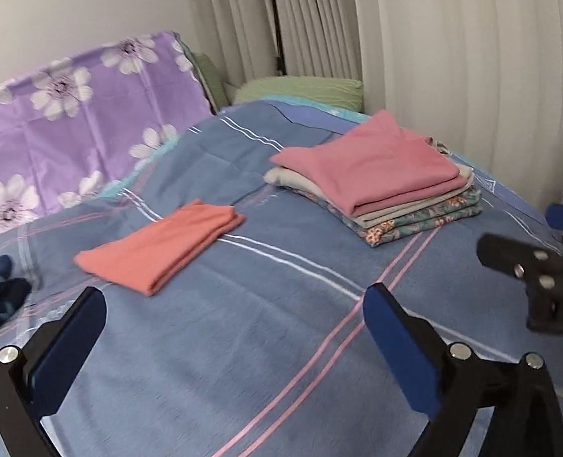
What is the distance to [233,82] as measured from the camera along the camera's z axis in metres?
1.377

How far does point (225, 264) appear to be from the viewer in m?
0.357

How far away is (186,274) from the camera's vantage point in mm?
354

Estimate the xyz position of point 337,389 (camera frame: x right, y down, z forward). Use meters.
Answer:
(0.047, 0.126, 0.218)

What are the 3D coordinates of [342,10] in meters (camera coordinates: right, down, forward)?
(0.235, -0.719, 0.838)

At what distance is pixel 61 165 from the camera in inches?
31.89

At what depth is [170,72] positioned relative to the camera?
1.062m

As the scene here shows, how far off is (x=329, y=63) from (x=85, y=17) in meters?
1.042

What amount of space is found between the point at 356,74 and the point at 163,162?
0.712 m

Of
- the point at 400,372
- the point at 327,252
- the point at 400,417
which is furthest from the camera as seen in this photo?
the point at 327,252

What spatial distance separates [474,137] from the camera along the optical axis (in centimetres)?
79.0

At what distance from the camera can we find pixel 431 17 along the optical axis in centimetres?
66.8

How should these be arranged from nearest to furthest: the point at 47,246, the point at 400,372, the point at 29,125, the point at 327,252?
the point at 400,372 < the point at 327,252 < the point at 47,246 < the point at 29,125

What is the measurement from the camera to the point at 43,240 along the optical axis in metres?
0.526

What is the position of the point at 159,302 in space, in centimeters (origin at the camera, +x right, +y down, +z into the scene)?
(-13.3, 8.5, 32.0)

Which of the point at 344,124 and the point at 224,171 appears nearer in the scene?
the point at 224,171

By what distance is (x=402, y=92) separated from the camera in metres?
0.870

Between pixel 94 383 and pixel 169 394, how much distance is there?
80 millimetres

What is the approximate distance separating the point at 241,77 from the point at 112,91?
63.6 centimetres

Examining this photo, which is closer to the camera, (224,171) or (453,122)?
(224,171)

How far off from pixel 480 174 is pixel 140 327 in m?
0.623

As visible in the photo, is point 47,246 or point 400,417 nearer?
point 400,417

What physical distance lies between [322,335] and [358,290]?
6.1 cm
